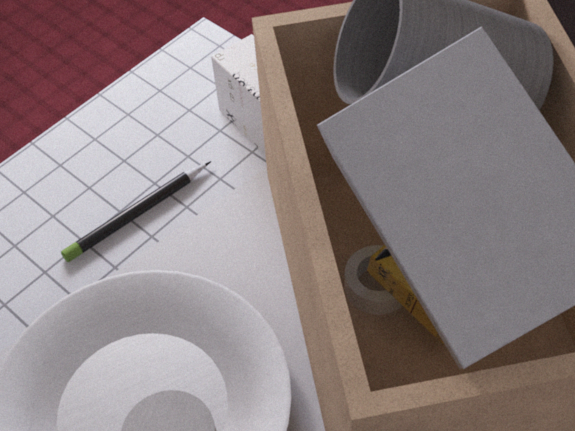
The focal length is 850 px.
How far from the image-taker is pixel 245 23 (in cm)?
199.8

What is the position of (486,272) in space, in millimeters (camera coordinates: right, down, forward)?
(97, 28, 417)

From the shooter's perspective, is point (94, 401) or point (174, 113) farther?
point (174, 113)

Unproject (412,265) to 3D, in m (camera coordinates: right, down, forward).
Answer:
(0.062, 0.025, 0.423)

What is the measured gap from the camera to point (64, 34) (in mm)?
2003

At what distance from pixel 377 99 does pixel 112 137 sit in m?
0.376

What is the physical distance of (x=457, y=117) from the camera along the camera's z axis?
43.3cm

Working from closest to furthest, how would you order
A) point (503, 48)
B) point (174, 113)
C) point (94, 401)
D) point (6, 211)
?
point (503, 48) → point (94, 401) → point (6, 211) → point (174, 113)

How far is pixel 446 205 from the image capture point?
16.76 inches

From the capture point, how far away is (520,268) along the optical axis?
1.360ft

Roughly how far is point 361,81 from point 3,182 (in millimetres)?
338

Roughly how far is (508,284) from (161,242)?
0.343 meters

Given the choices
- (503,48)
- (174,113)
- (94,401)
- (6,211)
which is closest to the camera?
(503,48)

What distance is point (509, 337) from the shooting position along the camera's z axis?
41.0 cm

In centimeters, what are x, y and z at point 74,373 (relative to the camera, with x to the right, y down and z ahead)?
(-15.3, 11.4, 61.4)

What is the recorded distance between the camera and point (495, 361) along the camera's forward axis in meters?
0.606

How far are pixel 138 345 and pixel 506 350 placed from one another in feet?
0.873

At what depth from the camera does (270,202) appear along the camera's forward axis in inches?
27.78

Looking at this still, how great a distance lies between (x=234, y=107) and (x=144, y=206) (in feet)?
0.389

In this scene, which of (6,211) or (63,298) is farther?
(6,211)

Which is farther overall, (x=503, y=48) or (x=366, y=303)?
(x=366, y=303)

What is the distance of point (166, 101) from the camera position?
782 mm

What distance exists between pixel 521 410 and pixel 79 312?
0.337 meters
